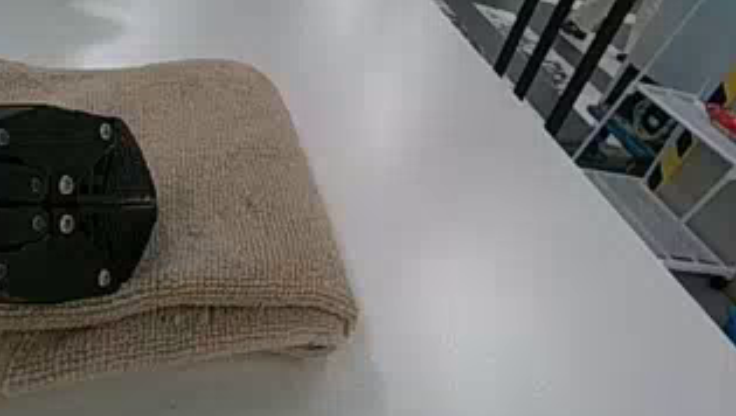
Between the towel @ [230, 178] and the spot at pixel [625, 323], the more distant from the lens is the spot at pixel [625, 323].
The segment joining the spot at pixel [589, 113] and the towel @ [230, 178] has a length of 2.736 m.
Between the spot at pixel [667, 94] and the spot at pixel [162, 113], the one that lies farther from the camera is the spot at pixel [667, 94].
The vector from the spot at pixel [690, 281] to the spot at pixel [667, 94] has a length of 0.676 m.
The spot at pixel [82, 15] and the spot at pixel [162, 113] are 0.189 m apart.
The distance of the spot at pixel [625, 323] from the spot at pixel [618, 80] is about 2.632 m.
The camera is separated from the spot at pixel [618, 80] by 2.575 m.
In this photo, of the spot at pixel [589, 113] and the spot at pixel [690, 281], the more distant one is the spot at pixel [589, 113].
